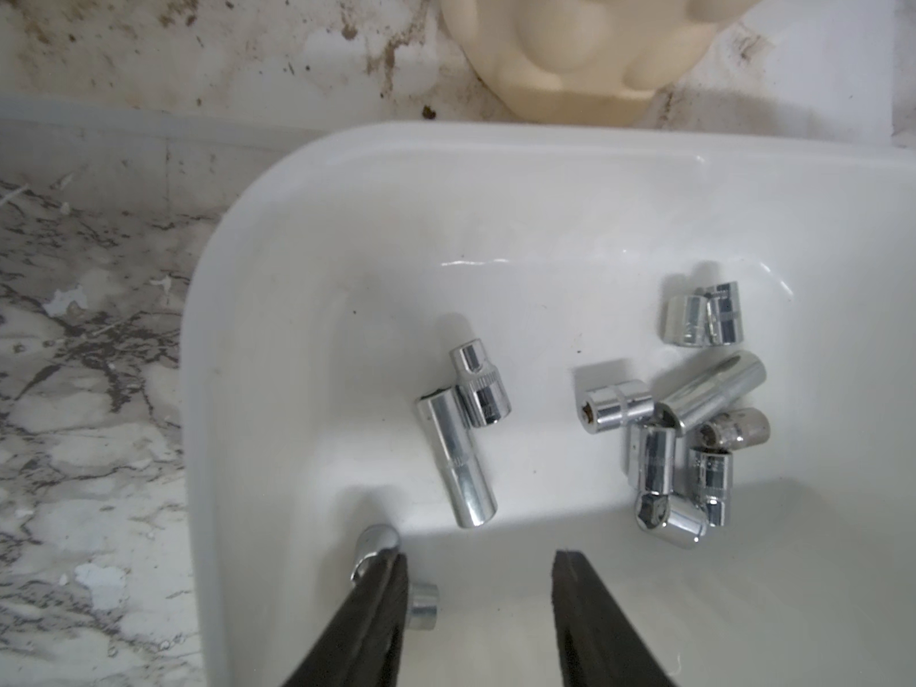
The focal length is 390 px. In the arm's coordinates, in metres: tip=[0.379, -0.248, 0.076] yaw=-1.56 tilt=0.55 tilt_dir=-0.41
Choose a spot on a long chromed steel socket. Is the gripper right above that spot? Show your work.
Long chromed steel socket: pixel (440, 411)
Spot straight below the gripper: (441, 491)
Offset right in the picture ≈ -0.002 m
Offset up in the picture ≈ 0.031 m
Picture right, in the arm's axes = (cos(yaw), sin(yaw)) = (cos(-1.56), sin(-1.56)) = (0.011, -1.000)
Picture up, in the arm's axes = (-sin(yaw), cos(yaw)) = (1.000, 0.011)
Move = offset right * picture right + offset up * picture up = -0.002 * (0.011, -1.000) + 0.031 * (1.000, 0.011) = (0.031, 0.002) m
Target = tip + move = (0.379, -0.248) + (0.031, 0.002) = (0.410, -0.246) m
Length of the move = sqrt(0.031^2 + 0.002^2) = 0.031 m
Lined up (within 0.02 m)? 0.031 >= 0.02, so no
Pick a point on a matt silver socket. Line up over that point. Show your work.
Matt silver socket: pixel (486, 402)
Spot straight below the gripper: (441, 491)
Offset right in the picture ≈ 0.014 m
Offset up in the picture ≈ 0.034 m
Picture right, in the arm's axes = (cos(yaw), sin(yaw)) = (cos(-1.56), sin(-1.56)) = (0.011, -1.000)
Picture up, in the arm's axes = (-sin(yaw), cos(yaw)) = (1.000, 0.011)
Move = offset right * picture right + offset up * picture up = 0.014 * (0.011, -1.000) + 0.034 * (1.000, 0.011) = (0.034, -0.014) m
Target = tip + move = (0.379, -0.248) + (0.034, -0.014) = (0.413, -0.262) m
Length of the move = sqrt(0.034^2 + (-0.014)^2) = 0.037 m
Already lined up (within 0.02 m)? 0.037 >= 0.02, so no
